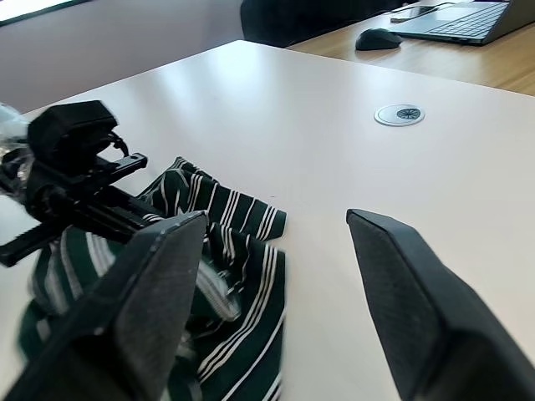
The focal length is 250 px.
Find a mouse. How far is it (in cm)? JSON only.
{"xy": [378, 38], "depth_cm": 55.3}
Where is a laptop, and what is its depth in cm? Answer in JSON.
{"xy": [469, 19], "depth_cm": 57.4}
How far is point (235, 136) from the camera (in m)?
0.381
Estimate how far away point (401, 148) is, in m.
0.284
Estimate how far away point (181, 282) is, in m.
0.080
